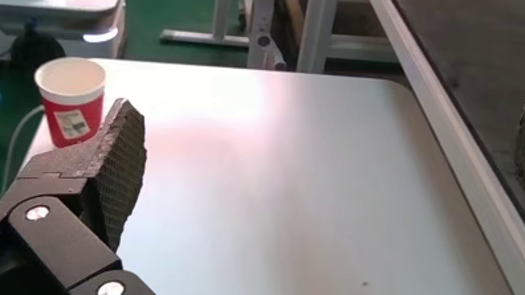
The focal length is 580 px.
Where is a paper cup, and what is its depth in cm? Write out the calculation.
Position in the image: (69, 97)
Edges: (43, 107), (103, 91)
Size in the image = sqrt((103 - 43)^2 + (107 - 91)^2) = 62 px
Physical size: about 7.7 cm
Distance from the camera = focal length * physical size / size in the image = 580 * 7.7 / 62 = 72.0 cm
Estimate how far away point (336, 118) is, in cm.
94.0
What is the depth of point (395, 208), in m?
0.774
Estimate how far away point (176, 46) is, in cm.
285.9
